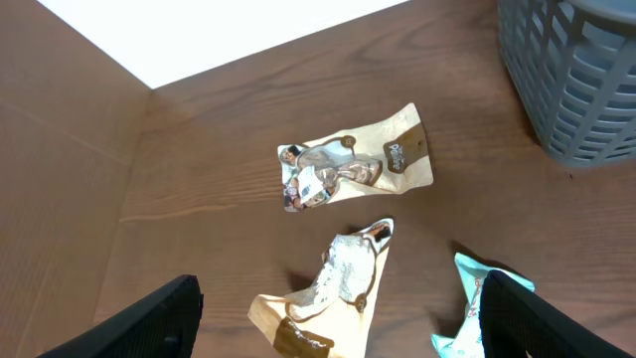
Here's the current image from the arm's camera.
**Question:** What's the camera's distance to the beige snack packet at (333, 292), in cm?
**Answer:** 38.0

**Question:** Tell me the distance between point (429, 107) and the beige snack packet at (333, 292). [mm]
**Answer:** 304

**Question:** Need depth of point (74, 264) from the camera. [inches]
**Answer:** 22.5

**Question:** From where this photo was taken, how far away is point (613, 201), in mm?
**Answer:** 355

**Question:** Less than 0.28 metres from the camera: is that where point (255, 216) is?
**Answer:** nope

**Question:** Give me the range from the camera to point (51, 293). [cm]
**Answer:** 53.2

